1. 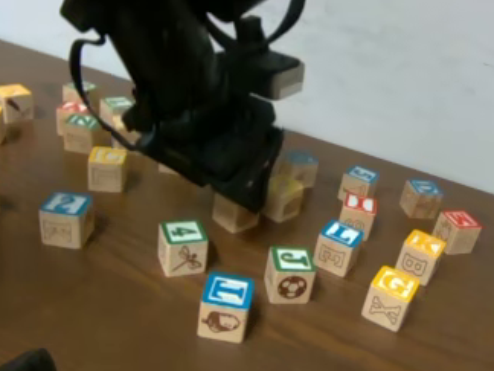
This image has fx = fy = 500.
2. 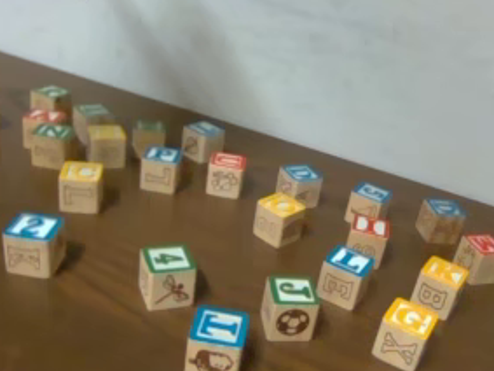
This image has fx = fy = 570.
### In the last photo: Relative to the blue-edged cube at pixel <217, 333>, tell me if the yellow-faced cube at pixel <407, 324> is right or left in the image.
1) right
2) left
1

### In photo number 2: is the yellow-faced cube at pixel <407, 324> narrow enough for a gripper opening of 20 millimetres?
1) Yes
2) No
2

